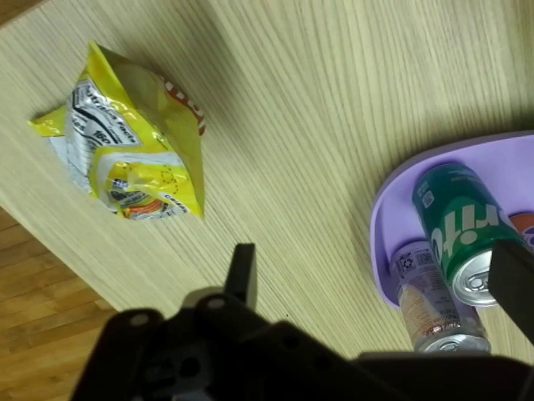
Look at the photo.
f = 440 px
Comparing the yellow chip bag with the table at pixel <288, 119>, the object at greater depth is the table.
The actual distance between the silver can at pixel <433, 291> and the green Sprite can at pixel <454, 220> is close to 0.077 meters.
Comparing the green Sprite can at pixel <454, 220> with the silver can at pixel <433, 291>, the object at greater depth is the silver can.
The yellow chip bag is approximately 0.097 meters in width.
